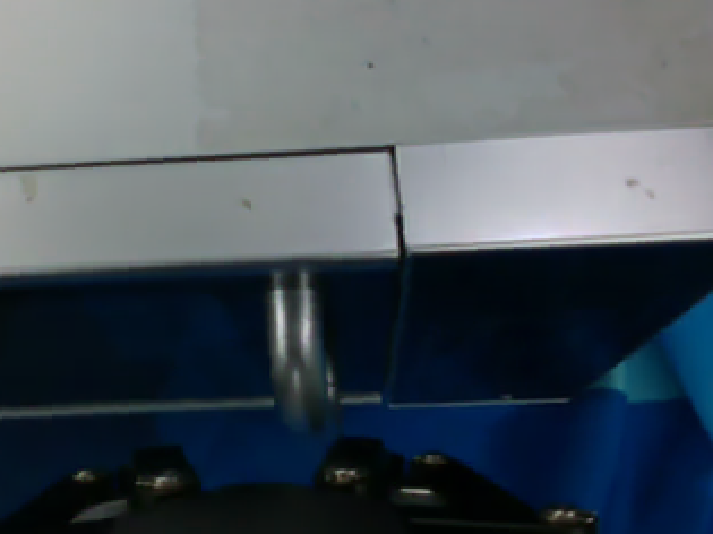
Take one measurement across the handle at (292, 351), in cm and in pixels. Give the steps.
Actual size ≈ 1.3 cm
Endpoints: (270, 355), (324, 347)
Apparent size = √((324 − 270)² + (355 − 347)²) = 55 px
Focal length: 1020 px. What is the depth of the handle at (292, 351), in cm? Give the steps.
Distance from the camera = focal length × actual size ÷ apparent size = 1020 × 1.3 ÷ 55 = 24.1 cm
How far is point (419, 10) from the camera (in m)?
0.225
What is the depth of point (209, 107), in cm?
22.2
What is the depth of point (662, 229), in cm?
20.5
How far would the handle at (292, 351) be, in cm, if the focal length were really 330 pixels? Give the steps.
Distance from the camera = focal length × actual size ÷ apparent size = 330 × 1.3 ÷ 55 = 7.8 cm
